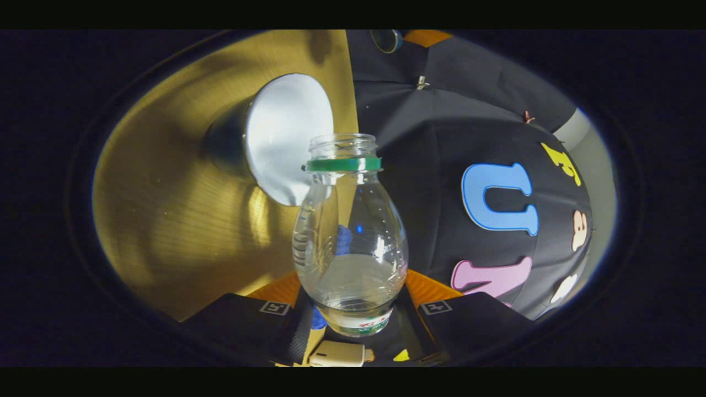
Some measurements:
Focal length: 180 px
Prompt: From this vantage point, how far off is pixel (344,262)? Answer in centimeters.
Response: 8.5

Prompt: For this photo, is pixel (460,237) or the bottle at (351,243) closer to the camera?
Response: bottle at (351,243)

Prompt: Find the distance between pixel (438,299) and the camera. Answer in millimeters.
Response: 86

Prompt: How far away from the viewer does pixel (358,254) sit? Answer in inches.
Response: 3.3

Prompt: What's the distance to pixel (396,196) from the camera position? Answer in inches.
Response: 26.3

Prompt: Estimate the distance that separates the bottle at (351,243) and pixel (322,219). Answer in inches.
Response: 0.7

